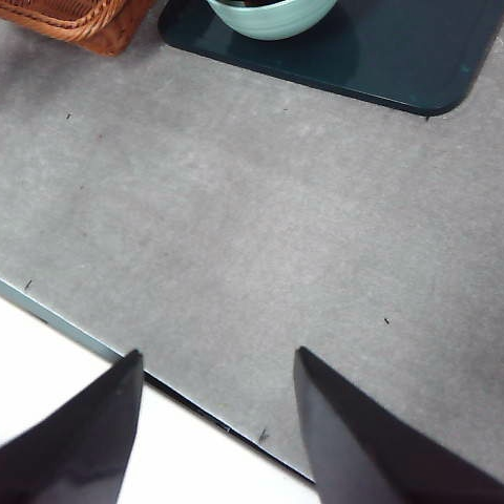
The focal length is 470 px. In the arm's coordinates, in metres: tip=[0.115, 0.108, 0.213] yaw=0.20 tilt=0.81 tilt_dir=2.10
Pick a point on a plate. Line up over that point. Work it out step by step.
Plate: pixel (397, 54)
Spot straight below the gripper: (314, 410)
Offset right in the picture ≈ 0.079 m
Offset up in the picture ≈ 0.252 m
Picture right, in the arm's axes = (cos(yaw), sin(yaw)) = (cos(0.20), sin(0.20)) = (0.980, 0.199)
Picture up, in the arm's axes = (-sin(yaw), cos(yaw)) = (-0.199, 0.980)
Move = offset right × picture right + offset up × picture up = 0.079 × (0.980, 0.199) + 0.252 × (-0.199, 0.980) = (0.027, 0.263) m
Target = tip + move = (0.115, 0.108) + (0.027, 0.263) = (0.142, 0.371) m
Distance to move = √(0.027² + 0.263²) = 0.264 m
Lined up before moving (within 0.02 m)? 0.264 ≥ 0.02, so no
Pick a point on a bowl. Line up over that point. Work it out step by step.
Bowl: pixel (271, 16)
Spot straight below the gripper: (314, 410)
Offset right in the picture ≈ -0.004 m
Offset up in the picture ≈ 0.254 m
Picture right, in the arm's axes = (cos(yaw), sin(yaw)) = (cos(0.20), sin(0.20)) = (0.980, 0.199)
Picture up, in the arm's axes = (-sin(yaw), cos(yaw)) = (-0.199, 0.980)
Move = offset right × picture right + offset up × picture up = -0.004 × (0.980, 0.199) + 0.254 × (-0.199, 0.980) = (-0.054, 0.248) m
Target = tip + move = (0.115, 0.108) + (-0.054, 0.248) = (0.061, 0.356) m
Distance to move = √((-0.054)² + 0.248²) = 0.254 m
Lined up before moving (within 0.02 m)? 0.254 ≥ 0.02, so no
